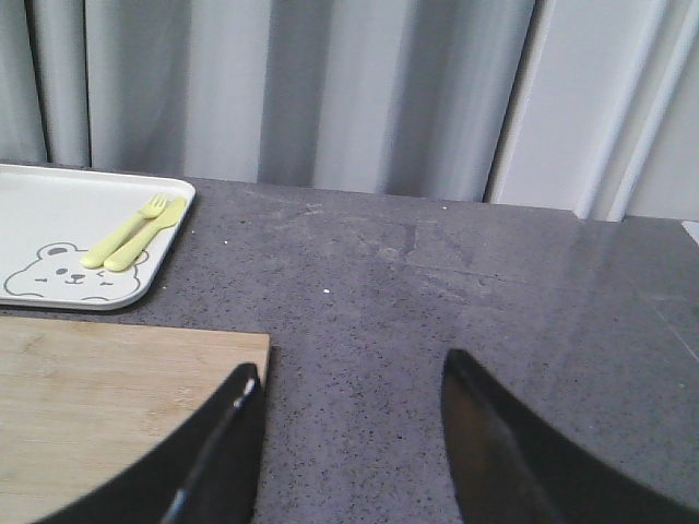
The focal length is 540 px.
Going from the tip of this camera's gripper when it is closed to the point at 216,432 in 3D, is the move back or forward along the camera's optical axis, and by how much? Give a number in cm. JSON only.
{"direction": "back", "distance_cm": 3.3}

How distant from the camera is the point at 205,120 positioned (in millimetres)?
725

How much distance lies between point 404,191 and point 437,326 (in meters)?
0.305

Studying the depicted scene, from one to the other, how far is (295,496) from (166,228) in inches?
13.77

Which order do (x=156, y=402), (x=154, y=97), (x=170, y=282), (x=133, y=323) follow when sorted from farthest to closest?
1. (x=154, y=97)
2. (x=170, y=282)
3. (x=133, y=323)
4. (x=156, y=402)

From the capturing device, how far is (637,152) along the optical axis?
2.280 feet

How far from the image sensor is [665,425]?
0.425 m

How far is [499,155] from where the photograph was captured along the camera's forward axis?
739 mm

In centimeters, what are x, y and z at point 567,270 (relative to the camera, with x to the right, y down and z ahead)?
(25.4, 2.4, 62.0)

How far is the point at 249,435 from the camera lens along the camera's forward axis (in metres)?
0.087

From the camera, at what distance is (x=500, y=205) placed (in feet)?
2.485

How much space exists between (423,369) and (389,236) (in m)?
0.228

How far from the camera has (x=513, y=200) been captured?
75.2 cm

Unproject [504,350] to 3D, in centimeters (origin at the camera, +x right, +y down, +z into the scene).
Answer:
(14.1, 9.1, 48.2)

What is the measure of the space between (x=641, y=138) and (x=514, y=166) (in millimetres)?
155

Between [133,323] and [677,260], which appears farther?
[677,260]

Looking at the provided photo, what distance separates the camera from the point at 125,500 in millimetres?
67

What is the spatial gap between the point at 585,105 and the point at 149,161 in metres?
0.586

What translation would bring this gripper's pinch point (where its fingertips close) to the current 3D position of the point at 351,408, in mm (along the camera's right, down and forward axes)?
(1, 87, 287)

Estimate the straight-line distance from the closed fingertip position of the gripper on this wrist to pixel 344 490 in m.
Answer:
0.258

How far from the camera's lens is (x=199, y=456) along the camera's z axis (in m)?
0.077

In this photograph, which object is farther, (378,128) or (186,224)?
(378,128)

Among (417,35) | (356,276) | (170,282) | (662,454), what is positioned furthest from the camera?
(417,35)

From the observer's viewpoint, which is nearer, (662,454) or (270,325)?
(662,454)

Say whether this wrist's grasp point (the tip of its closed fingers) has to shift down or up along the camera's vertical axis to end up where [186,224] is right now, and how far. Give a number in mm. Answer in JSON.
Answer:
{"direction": "up", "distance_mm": 61}

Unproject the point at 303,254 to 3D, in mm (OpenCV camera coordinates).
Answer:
(-47, 6, 588)

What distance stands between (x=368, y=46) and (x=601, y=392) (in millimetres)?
467
